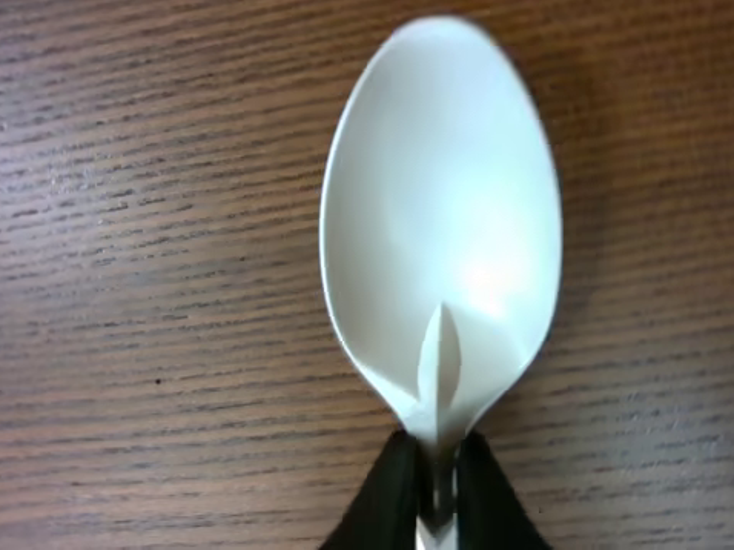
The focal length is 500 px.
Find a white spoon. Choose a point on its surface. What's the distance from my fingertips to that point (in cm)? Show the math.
Where the fingertips would meet: at (435, 454), depth ≈ 9.5 cm
White spoon: at (441, 228), depth ≈ 8.3 cm
Forward = object depth - fingertip depth = 8.3 - 9.5 = -1.2 cm
Right of the fingertips ≈ 0.1 cm
Down from the fingertips ≈ -4.2 cm
Total distance = √(forward² + right² + down²) = √((-1.2)² + 0.1² + (-4.2)²) = 4.4 cm
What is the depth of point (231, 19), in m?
0.082
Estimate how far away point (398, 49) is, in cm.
7.7
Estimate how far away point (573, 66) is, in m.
0.081
